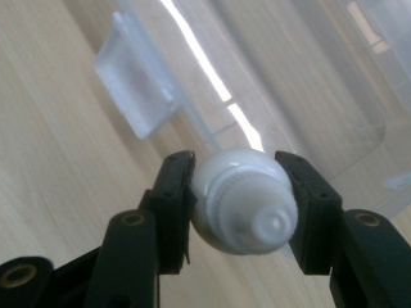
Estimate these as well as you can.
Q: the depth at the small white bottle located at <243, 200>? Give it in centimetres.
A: 7.4
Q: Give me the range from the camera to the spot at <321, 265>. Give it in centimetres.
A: 7.7
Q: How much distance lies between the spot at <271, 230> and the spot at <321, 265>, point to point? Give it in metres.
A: 0.021
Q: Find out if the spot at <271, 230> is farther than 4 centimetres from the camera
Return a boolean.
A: True
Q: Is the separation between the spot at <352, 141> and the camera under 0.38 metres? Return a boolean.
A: True
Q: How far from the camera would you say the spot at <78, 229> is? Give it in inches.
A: 9.6
